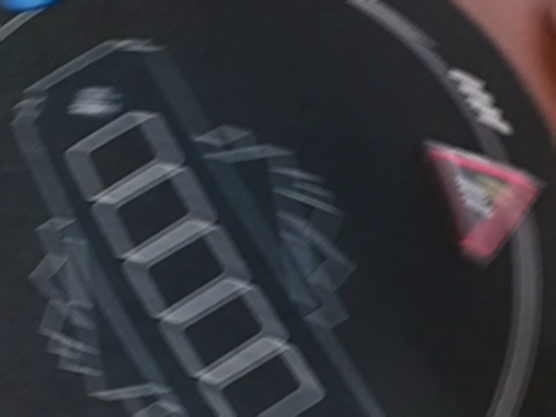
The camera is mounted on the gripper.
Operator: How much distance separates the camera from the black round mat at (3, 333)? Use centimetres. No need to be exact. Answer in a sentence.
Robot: The black round mat at (3, 333) has a depth from the camera of 22 cm.
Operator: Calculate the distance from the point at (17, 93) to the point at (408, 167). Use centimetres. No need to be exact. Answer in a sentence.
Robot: In the real scene, the point at (17, 93) and the point at (408, 167) are separated by 23 cm, point to point.
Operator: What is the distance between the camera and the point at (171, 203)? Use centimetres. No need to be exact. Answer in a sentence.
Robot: In this image, the depth of the point at (171, 203) is roughly 24 cm.
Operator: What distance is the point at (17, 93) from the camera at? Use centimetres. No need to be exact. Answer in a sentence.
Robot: The point at (17, 93) lies at roughly 25 cm from the camera.
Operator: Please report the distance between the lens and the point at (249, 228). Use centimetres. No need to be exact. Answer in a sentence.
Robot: The point at (249, 228) lies at roughly 24 cm from the camera.
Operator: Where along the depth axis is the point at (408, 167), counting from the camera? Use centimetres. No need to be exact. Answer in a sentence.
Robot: The image puts the point at (408, 167) at a depth of 26 cm.
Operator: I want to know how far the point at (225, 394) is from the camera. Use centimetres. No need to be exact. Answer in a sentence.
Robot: Along the camera's viewing axis, the point at (225, 394) is 23 cm out.
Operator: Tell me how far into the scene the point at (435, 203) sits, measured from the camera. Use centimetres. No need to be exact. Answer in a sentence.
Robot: Looking through the camera, the point at (435, 203) is about 26 cm away.
